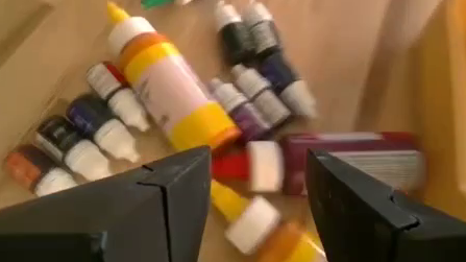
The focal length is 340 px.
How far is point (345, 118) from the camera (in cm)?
22.7
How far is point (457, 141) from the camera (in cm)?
16.8
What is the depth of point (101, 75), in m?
0.20
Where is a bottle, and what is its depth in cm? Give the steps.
Location: (193, 119)
Edges: (139, 96), (184, 62)
Span in the image = √((184 − 139)² + (96 − 62)²) = 56 px
Physical span ≈ 3.2 cm
Distance = focal length × physical span ÷ span in the image = 340 × 3.2 ÷ 56 = 19.4 cm
